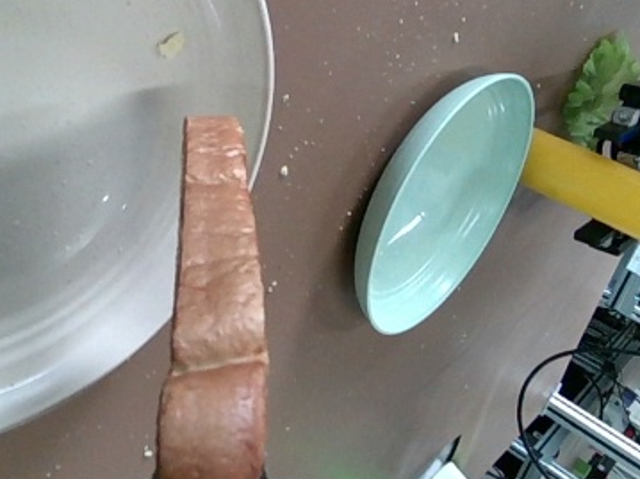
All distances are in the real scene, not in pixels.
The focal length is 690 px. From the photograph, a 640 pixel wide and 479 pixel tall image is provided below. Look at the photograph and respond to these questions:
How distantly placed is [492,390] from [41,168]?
37.62 inches

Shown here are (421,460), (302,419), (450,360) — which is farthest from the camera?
(421,460)

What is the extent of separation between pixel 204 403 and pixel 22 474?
0.768 feet

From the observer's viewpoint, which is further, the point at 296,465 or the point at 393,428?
the point at 393,428

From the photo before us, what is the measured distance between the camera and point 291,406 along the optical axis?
51.2 cm

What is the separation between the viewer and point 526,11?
1.641 feet

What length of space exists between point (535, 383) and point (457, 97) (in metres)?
1.045

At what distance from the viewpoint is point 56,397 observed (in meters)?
0.269

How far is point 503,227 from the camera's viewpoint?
0.711 m

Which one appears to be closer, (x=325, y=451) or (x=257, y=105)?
(x=257, y=105)

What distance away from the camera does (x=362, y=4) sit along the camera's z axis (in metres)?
0.341

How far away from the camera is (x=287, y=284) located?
1.371 ft

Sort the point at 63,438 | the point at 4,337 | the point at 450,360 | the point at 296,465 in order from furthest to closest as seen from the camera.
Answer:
the point at 450,360, the point at 296,465, the point at 63,438, the point at 4,337

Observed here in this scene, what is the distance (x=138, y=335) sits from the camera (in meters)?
0.295

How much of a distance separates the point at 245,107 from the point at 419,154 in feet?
0.563

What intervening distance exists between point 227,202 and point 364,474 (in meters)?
0.648

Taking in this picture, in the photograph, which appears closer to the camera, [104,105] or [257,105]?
[104,105]

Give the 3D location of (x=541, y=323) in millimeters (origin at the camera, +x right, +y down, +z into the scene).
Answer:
(343, 129, 1122)

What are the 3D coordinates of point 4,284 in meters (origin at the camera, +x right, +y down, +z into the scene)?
(-0.115, 0.016, 0.244)

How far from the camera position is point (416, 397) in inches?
30.13

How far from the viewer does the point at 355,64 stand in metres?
0.362

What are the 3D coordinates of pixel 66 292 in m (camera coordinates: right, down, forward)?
(-0.101, 0.021, 0.269)

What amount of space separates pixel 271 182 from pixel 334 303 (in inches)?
6.03
